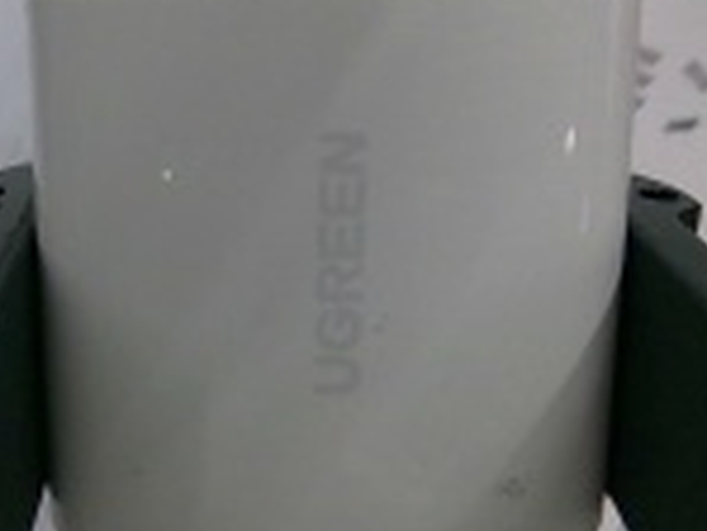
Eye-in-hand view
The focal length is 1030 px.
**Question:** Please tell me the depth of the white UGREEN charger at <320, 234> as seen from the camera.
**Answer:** roughly 0.090 m

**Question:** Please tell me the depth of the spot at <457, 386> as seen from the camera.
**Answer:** roughly 0.094 m

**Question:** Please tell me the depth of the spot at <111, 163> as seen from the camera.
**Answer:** roughly 0.086 m

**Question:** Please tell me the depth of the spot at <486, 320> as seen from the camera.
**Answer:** roughly 0.093 m

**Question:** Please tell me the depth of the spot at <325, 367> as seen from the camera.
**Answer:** roughly 0.092 m

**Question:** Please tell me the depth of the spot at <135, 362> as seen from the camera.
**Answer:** roughly 0.090 m

